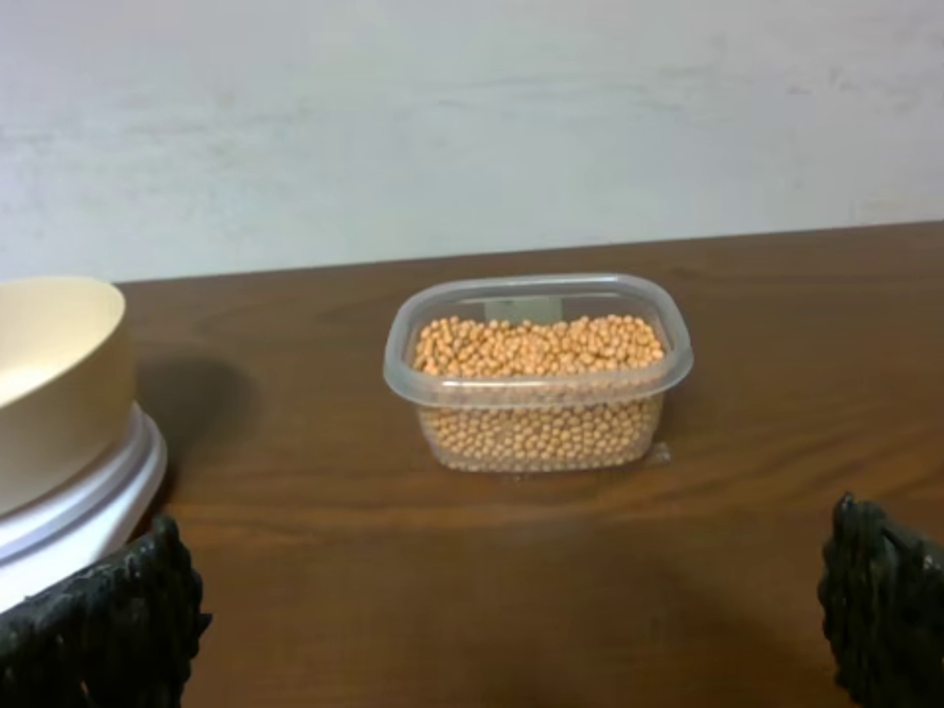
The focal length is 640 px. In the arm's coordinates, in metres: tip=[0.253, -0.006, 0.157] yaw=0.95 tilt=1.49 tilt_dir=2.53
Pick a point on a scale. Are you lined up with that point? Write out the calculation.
Scale: pixel (69, 514)
Going straight down, the gripper lands: below the picture
Error right in the picture: about -0.216 m
Error up in the picture: about 0.160 m
Picture right, in the arm's axes = (cos(yaw), sin(yaw)) = (cos(0.95), sin(0.95)) = (0.582, 0.813)
Picture up, in the arm's axes = (-sin(yaw), cos(yaw)) = (-0.813, 0.582)
Move = error right * picture right + error up * picture up = -0.216 * (0.582, 0.813) + 0.160 * (-0.813, 0.582) = (-0.256, -0.082) m
Target = tip + move = (0.253, -0.006) + (-0.256, -0.082) = (-0.003, -0.088) m
Length of the move = sqrt((-0.256)^2 + (-0.082)^2) = 0.269 m
Lined up (within 0.02 m)? 0.269 >= 0.02, so no
